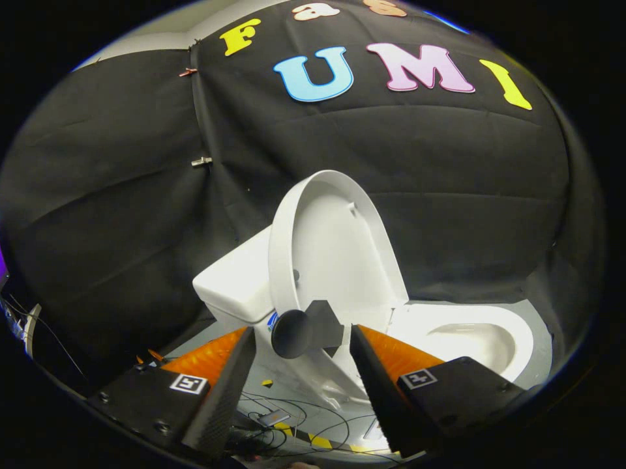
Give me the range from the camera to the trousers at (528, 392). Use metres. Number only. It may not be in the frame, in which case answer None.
None
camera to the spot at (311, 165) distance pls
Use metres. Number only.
0.821
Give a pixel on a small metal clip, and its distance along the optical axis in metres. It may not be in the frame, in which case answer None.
(201, 161), 0.931 m
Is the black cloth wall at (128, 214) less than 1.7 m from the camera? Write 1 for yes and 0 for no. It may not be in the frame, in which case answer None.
1
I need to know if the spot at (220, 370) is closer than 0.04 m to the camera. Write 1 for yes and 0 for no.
0
